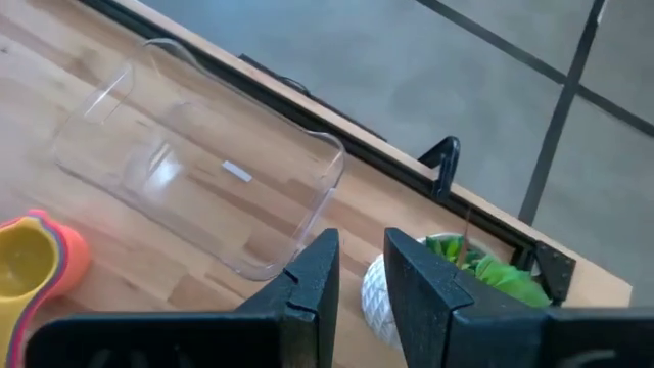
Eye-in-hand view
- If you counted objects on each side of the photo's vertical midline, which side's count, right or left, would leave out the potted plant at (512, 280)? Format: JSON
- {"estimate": "left"}
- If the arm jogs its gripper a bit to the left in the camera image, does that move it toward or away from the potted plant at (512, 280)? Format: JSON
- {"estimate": "away from"}
